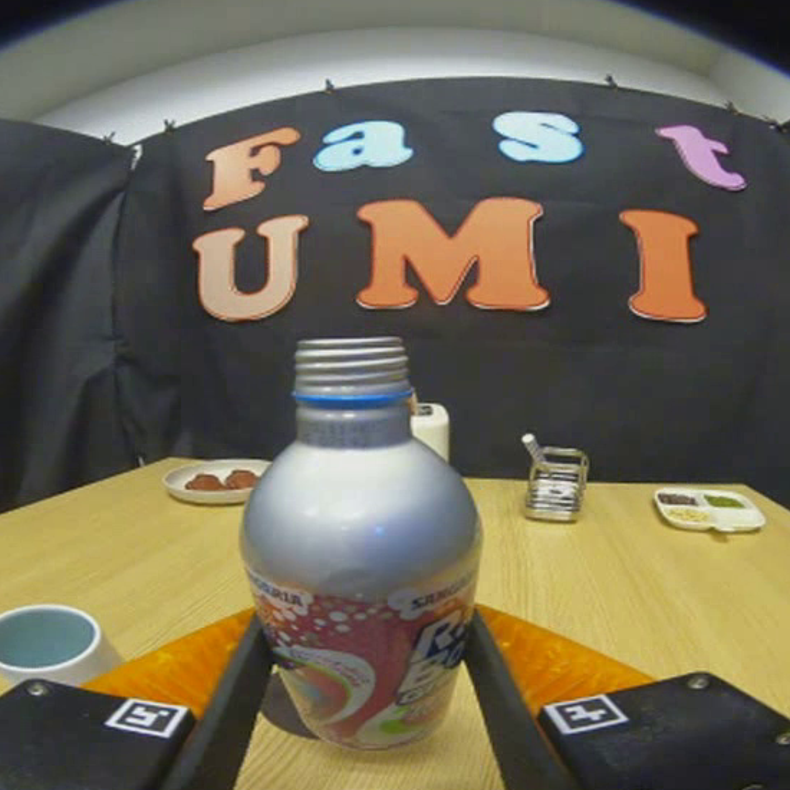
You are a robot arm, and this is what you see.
The range from the camera to the dark round coaster is 25 cm.
Of the two, the bottle and the plate @ (230, 494), the one nearest the camera is the bottle.
To fit around the bottle, the fingers should spread 6 cm.
